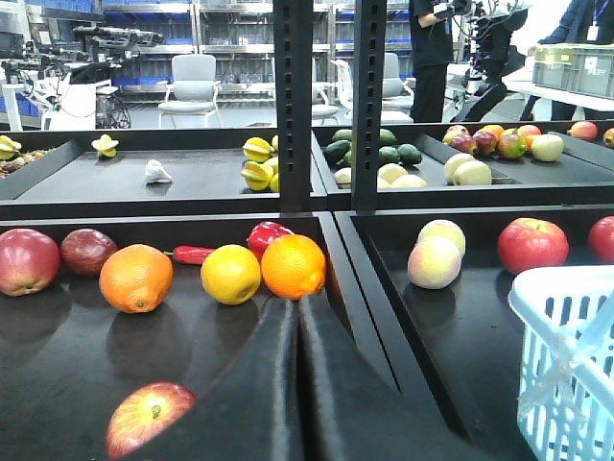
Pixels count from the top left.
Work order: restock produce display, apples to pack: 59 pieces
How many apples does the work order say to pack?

59 pieces

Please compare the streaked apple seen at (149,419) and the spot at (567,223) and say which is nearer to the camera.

Comparing how far the streaked apple seen at (149,419) and the spot at (567,223) are from the camera, the nearer is the streaked apple seen at (149,419).

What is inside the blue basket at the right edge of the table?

The basket at the right edge is white, not blue, and its contents can't be made out clearly.

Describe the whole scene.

Fruit and vegetables, many of them red, orange or yellow, are spread across dark trays divided by black frames, with a white basket at the right. Behind them are shelves of stored items, some light-coloured chairs and people in dark clothing. A dark, blurry shape rises from the bottom centre of the view.

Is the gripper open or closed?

Can't tell from this view

